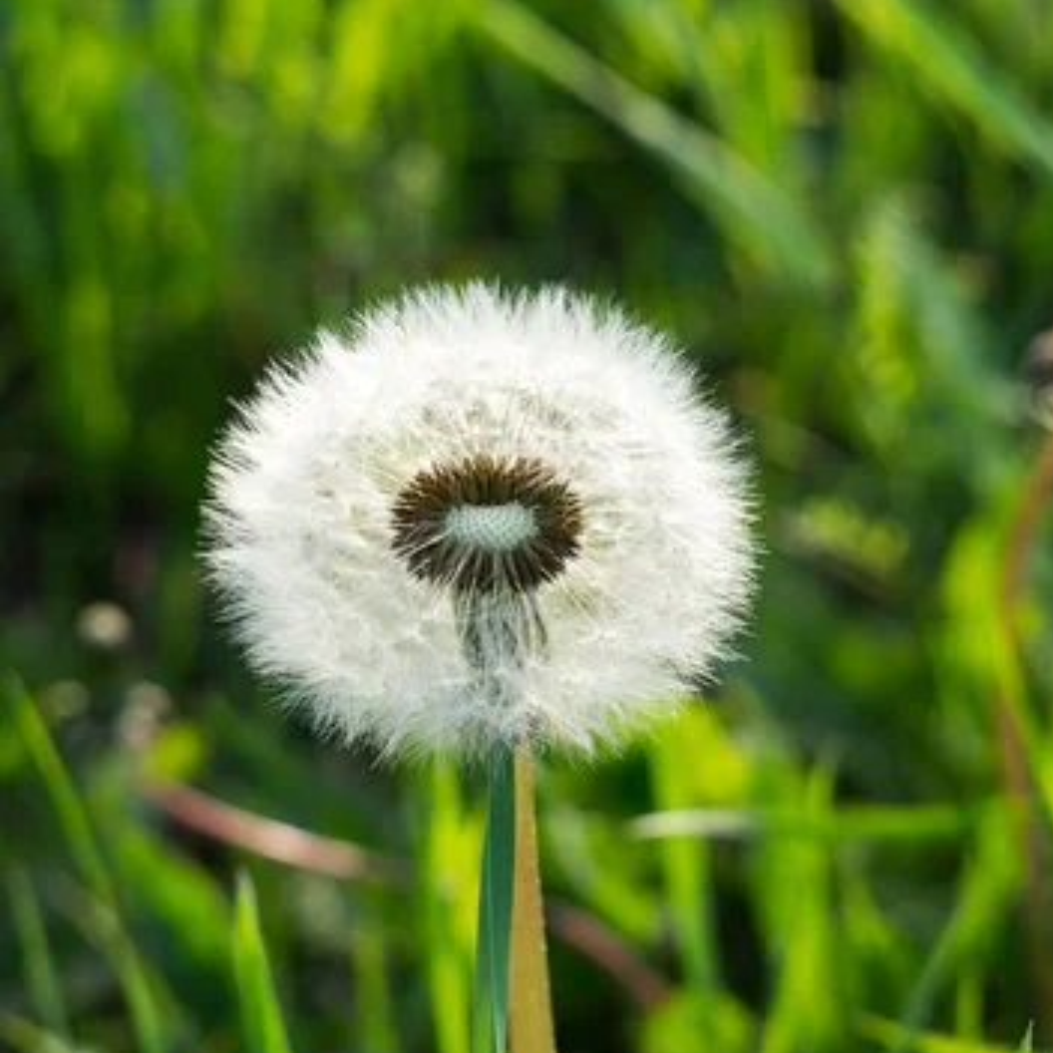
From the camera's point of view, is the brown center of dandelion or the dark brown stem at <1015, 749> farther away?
The dark brown stem
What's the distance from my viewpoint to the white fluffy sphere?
Around 0.30 m
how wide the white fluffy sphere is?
Around 0.04 m
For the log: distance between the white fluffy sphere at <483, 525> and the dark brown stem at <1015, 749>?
Around 0.15 m
